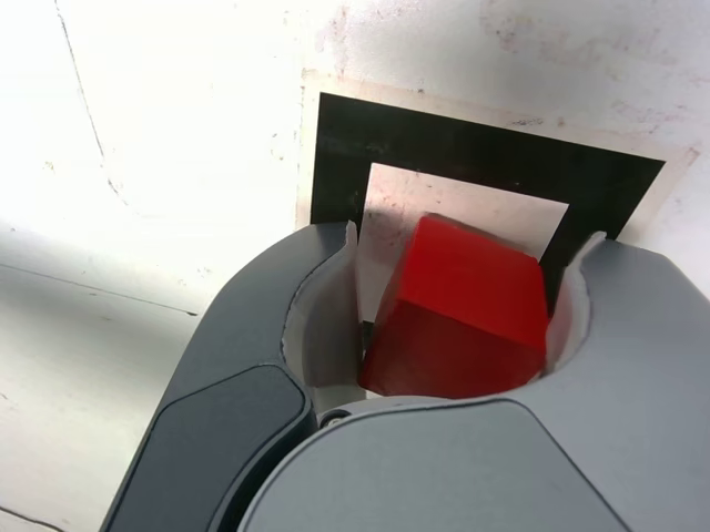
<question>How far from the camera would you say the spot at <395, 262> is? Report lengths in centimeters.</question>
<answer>15.7 cm</answer>
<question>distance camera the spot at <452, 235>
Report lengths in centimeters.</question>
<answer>13.3 cm</answer>
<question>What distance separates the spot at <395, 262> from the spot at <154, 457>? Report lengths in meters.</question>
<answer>0.108 m</answer>
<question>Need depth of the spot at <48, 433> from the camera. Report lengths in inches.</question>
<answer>12.9 in</answer>
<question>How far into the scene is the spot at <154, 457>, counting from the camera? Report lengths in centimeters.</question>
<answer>6.4 cm</answer>
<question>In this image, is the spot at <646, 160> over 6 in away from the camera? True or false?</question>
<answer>false</answer>
